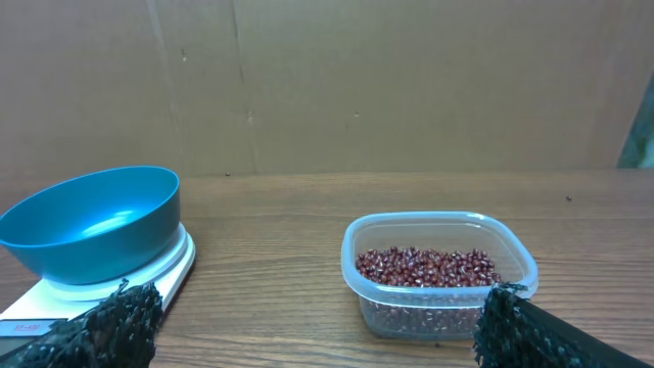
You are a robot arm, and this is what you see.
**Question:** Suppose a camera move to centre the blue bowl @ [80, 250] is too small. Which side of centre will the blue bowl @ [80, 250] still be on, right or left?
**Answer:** left

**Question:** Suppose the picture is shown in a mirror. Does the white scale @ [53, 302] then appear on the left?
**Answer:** no

